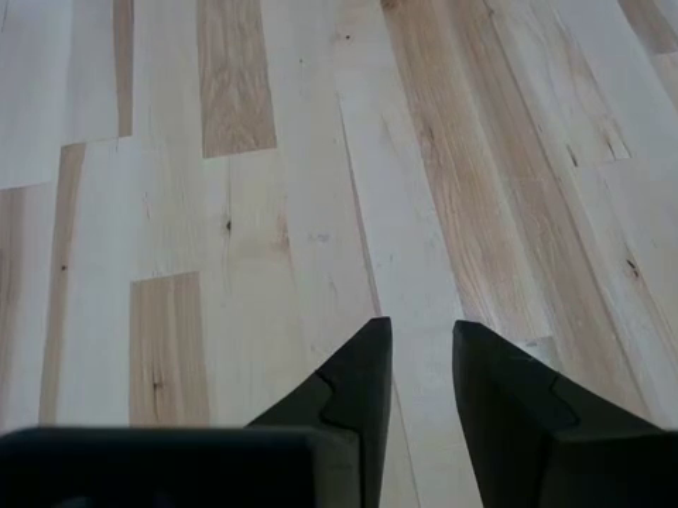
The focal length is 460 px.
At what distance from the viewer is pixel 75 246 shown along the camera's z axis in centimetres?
27.6

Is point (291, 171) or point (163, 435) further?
point (291, 171)

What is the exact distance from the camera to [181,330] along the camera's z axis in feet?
0.826

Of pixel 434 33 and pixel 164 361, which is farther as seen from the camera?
pixel 434 33

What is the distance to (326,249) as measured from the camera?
265 mm

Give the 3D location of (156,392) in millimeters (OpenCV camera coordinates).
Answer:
(-92, 70, 240)

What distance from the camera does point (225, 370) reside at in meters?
0.242

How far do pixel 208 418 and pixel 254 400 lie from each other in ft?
0.079

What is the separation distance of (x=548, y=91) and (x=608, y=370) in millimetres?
186

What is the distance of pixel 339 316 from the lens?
0.815ft

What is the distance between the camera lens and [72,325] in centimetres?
25.7

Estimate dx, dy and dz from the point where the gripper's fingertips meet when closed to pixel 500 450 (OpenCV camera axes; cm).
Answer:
(0.6, 1.3, -3.5)

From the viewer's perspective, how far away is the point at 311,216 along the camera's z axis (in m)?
0.274

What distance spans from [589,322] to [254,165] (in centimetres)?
21.5

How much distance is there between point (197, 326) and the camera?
25.2 centimetres

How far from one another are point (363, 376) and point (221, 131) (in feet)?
0.852

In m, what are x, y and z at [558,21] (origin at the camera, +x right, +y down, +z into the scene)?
(0.161, -0.170, 0.322)

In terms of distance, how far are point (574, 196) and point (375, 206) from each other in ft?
0.398

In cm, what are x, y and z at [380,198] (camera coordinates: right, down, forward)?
(2.5, -3.3, 27.5)

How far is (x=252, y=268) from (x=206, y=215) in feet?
0.149

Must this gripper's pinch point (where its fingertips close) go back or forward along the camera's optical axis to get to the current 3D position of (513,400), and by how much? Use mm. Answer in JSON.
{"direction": "back", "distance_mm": 41}

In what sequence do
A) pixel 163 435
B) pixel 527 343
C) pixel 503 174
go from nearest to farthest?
pixel 163 435
pixel 527 343
pixel 503 174

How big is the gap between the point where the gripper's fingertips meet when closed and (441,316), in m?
0.142

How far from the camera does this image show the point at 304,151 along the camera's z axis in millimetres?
291

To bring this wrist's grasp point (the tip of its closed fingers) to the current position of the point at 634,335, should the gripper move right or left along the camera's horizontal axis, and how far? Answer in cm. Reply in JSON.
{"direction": "right", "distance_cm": 13.9}

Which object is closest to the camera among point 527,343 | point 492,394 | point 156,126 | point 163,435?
point 163,435
